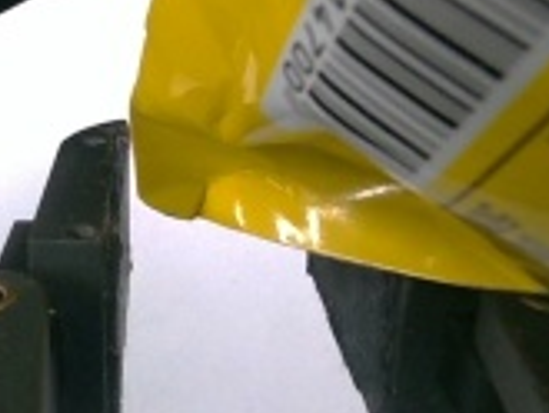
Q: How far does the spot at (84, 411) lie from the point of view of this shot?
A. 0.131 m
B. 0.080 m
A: B
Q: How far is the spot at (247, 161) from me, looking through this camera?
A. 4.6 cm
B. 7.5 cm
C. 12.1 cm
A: B
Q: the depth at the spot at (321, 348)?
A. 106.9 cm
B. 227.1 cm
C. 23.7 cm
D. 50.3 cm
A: C
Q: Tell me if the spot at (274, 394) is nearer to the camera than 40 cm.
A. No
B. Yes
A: B
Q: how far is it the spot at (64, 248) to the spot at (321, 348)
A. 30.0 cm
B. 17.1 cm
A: B
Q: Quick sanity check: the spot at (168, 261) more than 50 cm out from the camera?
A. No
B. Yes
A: A
